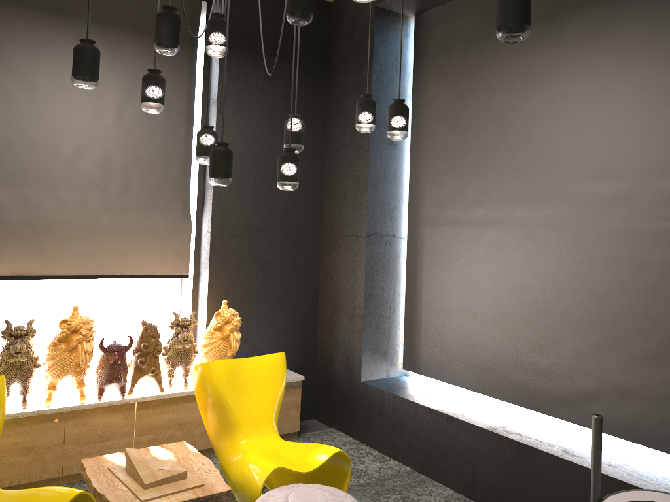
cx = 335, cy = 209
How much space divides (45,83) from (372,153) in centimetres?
259

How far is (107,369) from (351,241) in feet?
7.17

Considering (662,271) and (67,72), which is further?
(67,72)

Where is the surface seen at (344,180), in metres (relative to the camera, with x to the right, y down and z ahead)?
(0.09, -0.25, 5.19)

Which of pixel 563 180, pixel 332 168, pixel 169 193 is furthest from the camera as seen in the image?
pixel 332 168

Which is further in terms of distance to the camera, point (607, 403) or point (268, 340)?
point (268, 340)

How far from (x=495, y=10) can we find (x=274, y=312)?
3.09 metres

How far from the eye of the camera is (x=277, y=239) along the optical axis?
5166 millimetres

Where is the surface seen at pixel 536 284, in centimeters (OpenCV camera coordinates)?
(139, 52, 399)

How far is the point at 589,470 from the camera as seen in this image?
3.15m

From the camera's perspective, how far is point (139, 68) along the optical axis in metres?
4.71

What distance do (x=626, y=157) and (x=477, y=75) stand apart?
1.41 m

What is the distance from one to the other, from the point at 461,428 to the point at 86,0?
4205mm

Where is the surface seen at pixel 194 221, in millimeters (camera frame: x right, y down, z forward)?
(-1209, 110, 4983)

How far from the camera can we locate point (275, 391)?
12.7ft

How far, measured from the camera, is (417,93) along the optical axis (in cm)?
510

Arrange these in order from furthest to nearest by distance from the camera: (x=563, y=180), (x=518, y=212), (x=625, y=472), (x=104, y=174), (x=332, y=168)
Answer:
(x=332, y=168) > (x=104, y=174) > (x=518, y=212) > (x=563, y=180) > (x=625, y=472)

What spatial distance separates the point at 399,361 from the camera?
5.07 meters

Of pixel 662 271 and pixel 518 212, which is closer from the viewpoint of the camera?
pixel 662 271

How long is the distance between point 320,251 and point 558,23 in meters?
2.78

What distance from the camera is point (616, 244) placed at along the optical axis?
3.54m

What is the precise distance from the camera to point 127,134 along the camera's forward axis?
465 centimetres

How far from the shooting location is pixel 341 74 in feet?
17.4
